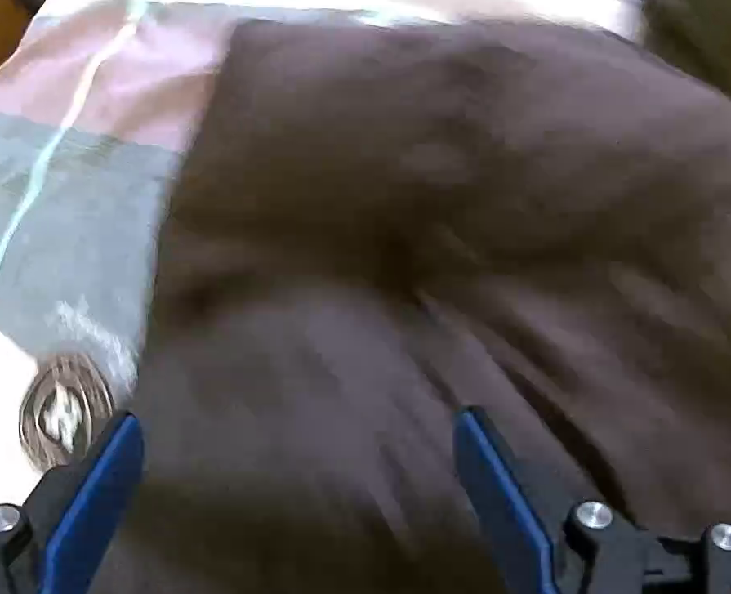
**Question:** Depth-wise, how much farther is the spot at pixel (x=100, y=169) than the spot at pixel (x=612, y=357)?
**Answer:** 10 cm

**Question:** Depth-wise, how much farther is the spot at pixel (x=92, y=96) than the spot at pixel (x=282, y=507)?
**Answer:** 12 cm

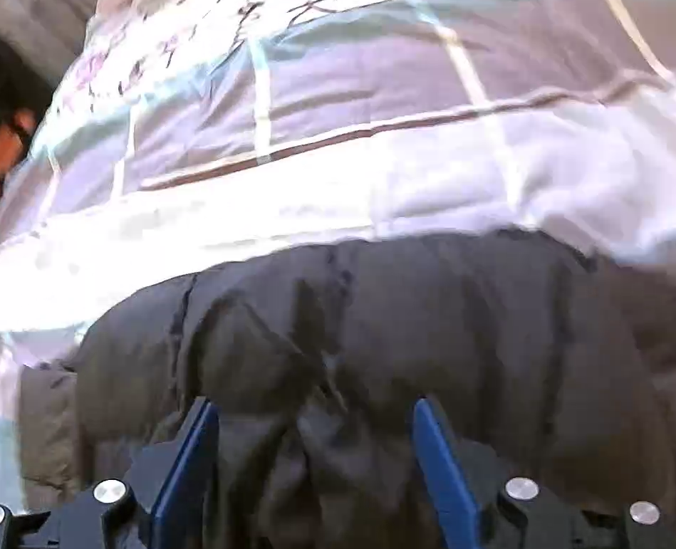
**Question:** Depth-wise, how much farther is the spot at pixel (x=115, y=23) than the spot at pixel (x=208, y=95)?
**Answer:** 27 cm

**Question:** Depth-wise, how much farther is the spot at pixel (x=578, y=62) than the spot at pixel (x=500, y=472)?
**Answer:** 25 cm

